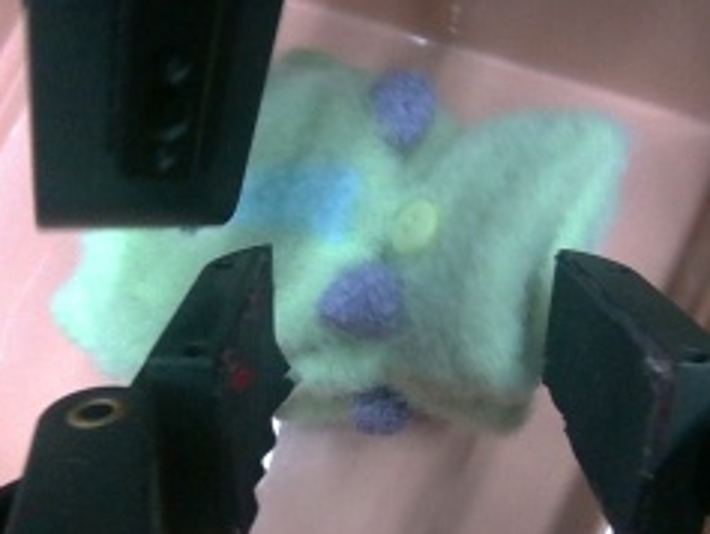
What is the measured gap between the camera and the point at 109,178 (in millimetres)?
75

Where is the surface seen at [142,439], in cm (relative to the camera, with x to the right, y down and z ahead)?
(-2.1, 1.7, 6.4)

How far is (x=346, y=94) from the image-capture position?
0.132 meters

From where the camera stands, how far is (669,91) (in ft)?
0.502

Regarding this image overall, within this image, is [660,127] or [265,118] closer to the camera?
[265,118]

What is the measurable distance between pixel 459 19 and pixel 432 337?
9.3 cm

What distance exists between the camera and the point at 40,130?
6.9 centimetres

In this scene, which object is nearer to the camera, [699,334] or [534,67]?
[699,334]

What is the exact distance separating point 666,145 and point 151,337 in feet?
0.421

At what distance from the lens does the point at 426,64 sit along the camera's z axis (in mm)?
184

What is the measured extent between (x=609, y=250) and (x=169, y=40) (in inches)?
4.85

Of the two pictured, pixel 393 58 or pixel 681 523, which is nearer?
pixel 681 523

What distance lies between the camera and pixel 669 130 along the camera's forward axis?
0.524 ft

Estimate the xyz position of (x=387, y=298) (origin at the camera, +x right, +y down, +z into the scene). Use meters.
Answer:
(0.006, 0.006, 0.124)

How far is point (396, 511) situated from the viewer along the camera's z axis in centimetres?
15.8

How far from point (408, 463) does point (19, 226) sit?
0.147m

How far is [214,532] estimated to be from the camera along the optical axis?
0.077 meters
